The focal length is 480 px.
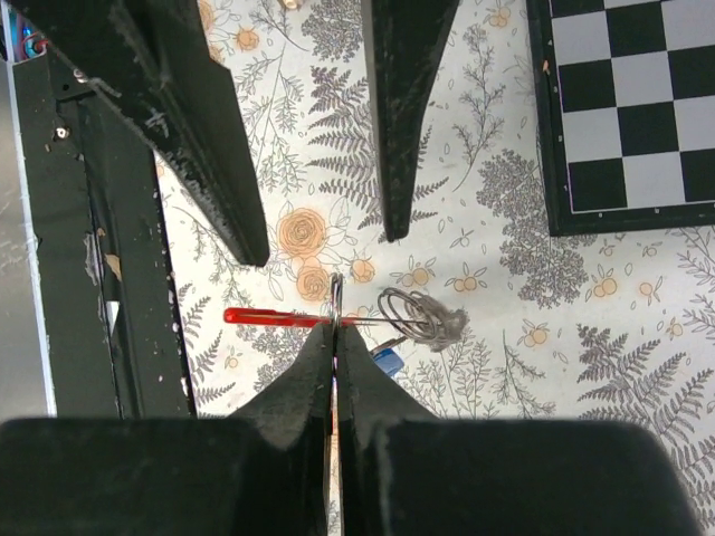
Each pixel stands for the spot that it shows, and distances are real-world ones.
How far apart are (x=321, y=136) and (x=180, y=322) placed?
19.0 cm

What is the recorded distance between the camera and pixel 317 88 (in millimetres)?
392

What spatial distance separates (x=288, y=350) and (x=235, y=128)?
0.27 metres

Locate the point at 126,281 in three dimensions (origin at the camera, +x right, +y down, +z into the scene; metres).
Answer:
(-0.194, 0.012, 0.398)

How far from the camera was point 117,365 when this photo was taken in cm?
39.1

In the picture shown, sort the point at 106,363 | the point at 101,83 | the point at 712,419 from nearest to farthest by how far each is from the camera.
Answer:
the point at 101,83 < the point at 712,419 < the point at 106,363

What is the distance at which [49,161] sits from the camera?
1.367ft

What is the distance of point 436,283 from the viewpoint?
36.4cm

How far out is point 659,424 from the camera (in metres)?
0.33

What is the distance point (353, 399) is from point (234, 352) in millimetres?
312

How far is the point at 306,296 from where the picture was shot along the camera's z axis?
37.6 centimetres

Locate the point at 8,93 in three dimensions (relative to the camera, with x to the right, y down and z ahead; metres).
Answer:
(-0.324, -0.162, 0.432)

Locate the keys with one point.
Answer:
(385,360)

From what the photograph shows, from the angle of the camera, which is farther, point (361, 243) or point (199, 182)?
point (361, 243)

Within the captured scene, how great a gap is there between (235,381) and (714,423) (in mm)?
340

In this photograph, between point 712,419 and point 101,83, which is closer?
point 101,83

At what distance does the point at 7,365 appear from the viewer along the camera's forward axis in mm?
405

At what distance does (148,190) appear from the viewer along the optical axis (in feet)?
1.32
